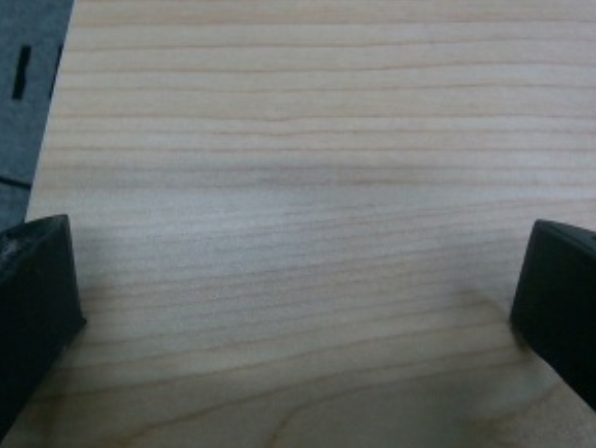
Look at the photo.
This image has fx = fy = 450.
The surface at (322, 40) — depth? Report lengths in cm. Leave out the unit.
13.3
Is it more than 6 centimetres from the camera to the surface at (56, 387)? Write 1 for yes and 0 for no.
1
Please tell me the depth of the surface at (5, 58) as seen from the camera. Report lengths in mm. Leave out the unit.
844
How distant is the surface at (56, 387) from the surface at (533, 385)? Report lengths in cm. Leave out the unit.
10.0
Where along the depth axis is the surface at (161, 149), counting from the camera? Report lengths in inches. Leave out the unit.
4.5
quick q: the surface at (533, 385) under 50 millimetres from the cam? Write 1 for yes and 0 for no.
0
